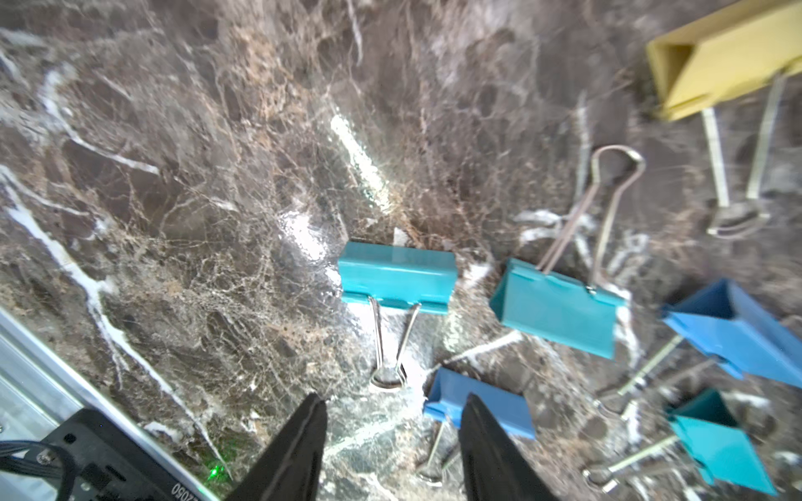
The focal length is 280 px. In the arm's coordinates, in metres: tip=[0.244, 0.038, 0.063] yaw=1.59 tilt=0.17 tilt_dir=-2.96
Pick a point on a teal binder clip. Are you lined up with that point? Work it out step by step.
Teal binder clip: pixel (541, 301)
Where the gripper would land: (394, 322)
Error right in the picture ≈ 0.064 m
Error up in the picture ≈ 0.020 m
Picture right, in the arm's axes = (cos(yaw), sin(yaw)) = (cos(1.59), sin(1.59)) = (-0.019, 1.000)
Picture up, in the arm's axes = (-sin(yaw), cos(yaw)) = (-1.000, -0.019)
Move = error right · picture right + error up · picture up = 0.064 · (-0.019, 1.000) + 0.020 · (-1.000, -0.019) = (-0.021, 0.064) m
Target = tip + move = (0.244, 0.038) + (-0.021, 0.064) = (0.223, 0.102) m
Distance to move = √((-0.021)² + 0.064²) = 0.067 m
Lined up (within 0.02 m)? 0.067 ≥ 0.02, so no
